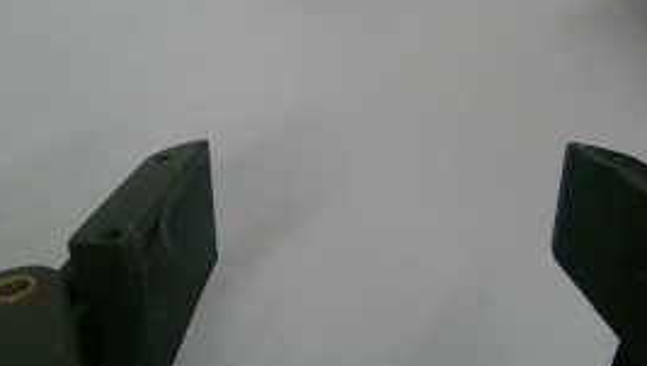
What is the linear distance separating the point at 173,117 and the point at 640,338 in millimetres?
128

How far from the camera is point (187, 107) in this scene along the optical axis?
6.29 inches

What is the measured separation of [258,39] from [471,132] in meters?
0.09

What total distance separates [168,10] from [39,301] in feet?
0.43

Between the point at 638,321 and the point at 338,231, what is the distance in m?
0.10

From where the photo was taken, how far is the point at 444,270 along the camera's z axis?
0.18 m

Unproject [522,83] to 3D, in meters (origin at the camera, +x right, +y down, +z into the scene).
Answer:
(0.091, -0.046, 0.239)

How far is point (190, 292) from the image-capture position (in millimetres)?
86

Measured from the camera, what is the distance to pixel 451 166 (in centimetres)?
19.8

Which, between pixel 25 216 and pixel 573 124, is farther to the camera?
pixel 573 124

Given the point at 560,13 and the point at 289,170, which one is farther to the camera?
the point at 560,13

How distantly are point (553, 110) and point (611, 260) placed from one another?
0.561 feet

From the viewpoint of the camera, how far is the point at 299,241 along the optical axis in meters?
0.16

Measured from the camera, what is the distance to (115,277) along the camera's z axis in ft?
0.21

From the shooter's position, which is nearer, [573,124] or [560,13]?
[573,124]

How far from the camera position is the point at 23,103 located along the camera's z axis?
0.14 metres

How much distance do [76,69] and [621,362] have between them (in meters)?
0.22

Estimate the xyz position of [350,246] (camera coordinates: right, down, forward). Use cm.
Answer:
(0.8, 2.0, 16.5)

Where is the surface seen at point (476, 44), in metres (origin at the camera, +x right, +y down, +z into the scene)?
(0.069, -0.063, 0.236)

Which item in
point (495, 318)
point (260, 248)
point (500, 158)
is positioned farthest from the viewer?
point (500, 158)

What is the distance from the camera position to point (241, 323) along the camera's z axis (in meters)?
0.14

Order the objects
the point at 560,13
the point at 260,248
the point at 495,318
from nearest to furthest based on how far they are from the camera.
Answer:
the point at 260,248
the point at 495,318
the point at 560,13

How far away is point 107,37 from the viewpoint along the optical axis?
158 millimetres
